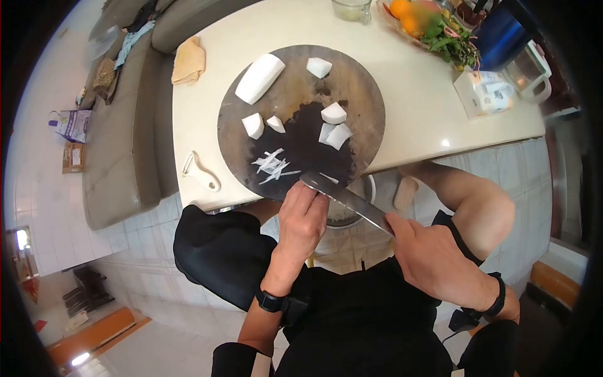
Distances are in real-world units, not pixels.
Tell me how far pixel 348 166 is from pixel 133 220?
169.9 cm

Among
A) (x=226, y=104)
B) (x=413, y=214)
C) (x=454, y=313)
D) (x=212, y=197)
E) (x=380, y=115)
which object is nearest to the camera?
(x=454, y=313)

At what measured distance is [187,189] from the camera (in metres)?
0.405

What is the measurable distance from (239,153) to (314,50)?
0.249 metres

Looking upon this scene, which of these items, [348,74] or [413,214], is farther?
[413,214]

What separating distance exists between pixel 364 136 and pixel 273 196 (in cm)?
18.1

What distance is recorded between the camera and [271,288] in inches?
11.71

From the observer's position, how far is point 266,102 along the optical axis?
31.7cm

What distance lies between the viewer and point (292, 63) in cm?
30.3

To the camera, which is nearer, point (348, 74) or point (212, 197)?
point (348, 74)

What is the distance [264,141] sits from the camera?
324 mm

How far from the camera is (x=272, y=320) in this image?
0.974 feet

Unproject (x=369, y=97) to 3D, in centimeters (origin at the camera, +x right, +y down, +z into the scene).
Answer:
(11.8, -17.2, 28.3)

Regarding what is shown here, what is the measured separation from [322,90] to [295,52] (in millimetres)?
110

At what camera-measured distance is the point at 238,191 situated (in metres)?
0.381

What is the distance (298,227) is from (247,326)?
224mm

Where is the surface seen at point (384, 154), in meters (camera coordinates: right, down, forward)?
(0.161, -0.085, 0.337)

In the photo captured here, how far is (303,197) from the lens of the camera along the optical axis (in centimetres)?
26.6

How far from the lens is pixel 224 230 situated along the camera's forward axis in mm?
316

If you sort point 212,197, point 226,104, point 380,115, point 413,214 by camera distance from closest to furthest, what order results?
point 380,115 < point 226,104 < point 212,197 < point 413,214

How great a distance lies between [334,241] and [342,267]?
0.131m

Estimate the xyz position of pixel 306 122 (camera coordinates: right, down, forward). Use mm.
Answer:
(10, -129, 307)
